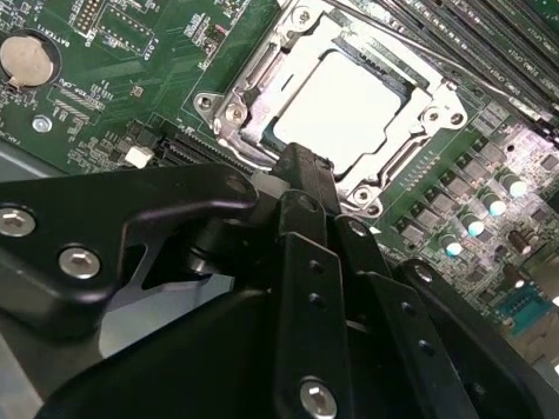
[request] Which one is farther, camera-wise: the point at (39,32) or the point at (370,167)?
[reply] The point at (370,167)
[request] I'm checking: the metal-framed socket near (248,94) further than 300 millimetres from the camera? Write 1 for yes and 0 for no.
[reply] 0
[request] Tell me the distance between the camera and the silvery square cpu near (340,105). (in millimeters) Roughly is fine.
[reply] 192 millimetres
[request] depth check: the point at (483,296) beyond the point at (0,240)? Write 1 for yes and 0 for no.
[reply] 1
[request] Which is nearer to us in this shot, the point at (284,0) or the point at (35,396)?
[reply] The point at (35,396)
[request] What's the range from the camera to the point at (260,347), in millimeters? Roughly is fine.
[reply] 75 millimetres
